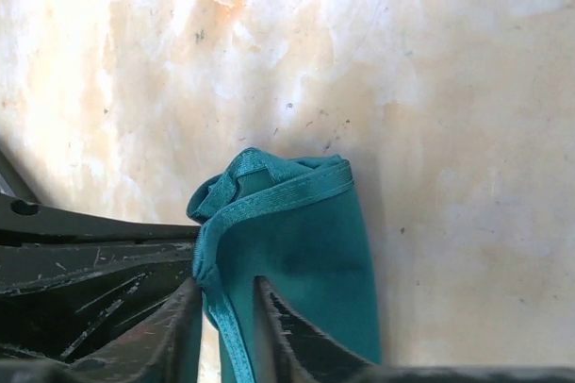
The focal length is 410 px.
Q: How far is the narrow teal-green cloth case at column 275, row 209 displaced sideways from the gripper fingers? Roughly is fine.
A: 16mm to the right
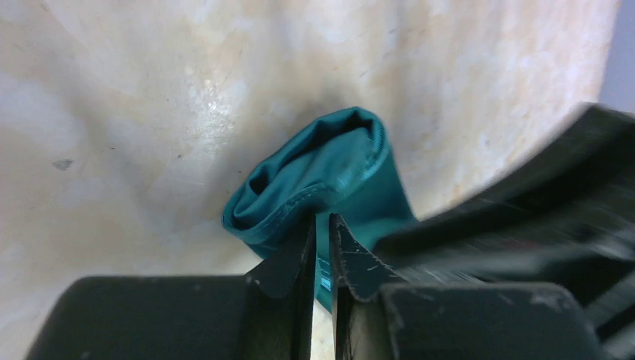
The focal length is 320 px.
Q: How far is the cloth at column 329, row 174 displaced sideways from the gripper fingers? Roughly is fine.
A: 3mm to the right
